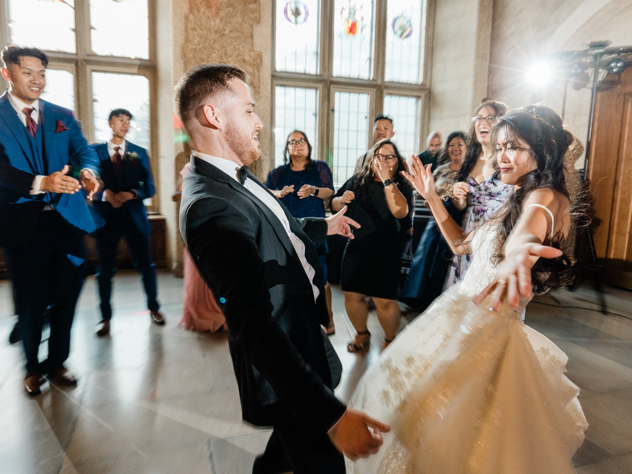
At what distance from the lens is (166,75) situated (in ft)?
17.0

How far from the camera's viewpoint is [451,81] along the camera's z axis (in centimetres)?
573

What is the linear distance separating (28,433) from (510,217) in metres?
2.27

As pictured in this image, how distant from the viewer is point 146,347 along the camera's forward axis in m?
2.96

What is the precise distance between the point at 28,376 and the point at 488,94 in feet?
17.8

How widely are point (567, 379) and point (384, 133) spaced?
9.92ft

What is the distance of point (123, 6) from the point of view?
5319mm

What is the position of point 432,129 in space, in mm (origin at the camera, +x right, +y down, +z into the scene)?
(1717, -1574, 6151)

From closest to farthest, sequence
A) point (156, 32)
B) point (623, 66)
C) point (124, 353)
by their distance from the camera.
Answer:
point (124, 353) → point (623, 66) → point (156, 32)

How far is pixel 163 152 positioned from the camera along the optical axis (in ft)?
17.6

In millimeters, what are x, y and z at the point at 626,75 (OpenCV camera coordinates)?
(3164, -1639, 4168)

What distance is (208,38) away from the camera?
15.7ft

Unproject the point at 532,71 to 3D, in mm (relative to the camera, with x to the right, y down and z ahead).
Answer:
(2190, -1671, 4188)

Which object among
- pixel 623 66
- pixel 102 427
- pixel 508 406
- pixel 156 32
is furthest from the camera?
pixel 156 32

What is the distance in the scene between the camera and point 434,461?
3.77 ft

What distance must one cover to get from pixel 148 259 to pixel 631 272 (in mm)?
4715

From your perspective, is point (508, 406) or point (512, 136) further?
point (512, 136)

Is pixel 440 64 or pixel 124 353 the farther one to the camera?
pixel 440 64

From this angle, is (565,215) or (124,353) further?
(124,353)

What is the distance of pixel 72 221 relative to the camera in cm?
231

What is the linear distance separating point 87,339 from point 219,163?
98.6 inches

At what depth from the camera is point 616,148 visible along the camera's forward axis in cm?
431

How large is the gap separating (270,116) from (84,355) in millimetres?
3378
